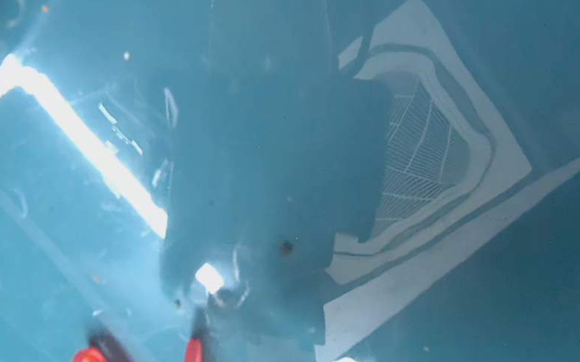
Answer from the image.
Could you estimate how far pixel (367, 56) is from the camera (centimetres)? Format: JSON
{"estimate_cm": 9.0}
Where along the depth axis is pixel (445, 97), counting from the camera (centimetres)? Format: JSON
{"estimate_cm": 9.3}
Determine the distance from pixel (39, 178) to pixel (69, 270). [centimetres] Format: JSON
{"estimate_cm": 2.2}
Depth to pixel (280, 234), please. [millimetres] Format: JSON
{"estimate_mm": 106}
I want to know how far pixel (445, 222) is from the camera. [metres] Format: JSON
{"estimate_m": 0.104}
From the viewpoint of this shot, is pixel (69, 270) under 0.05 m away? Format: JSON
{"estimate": false}
